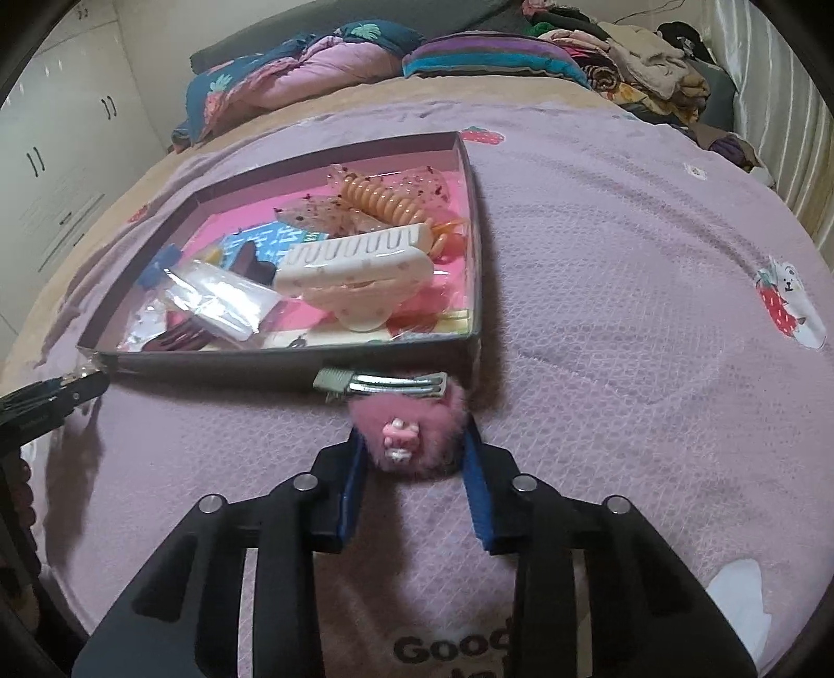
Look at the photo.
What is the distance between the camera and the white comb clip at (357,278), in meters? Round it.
0.14 m
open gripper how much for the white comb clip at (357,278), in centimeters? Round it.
5 cm
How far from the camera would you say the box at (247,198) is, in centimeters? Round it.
28 cm
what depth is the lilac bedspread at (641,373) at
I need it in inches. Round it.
5 in
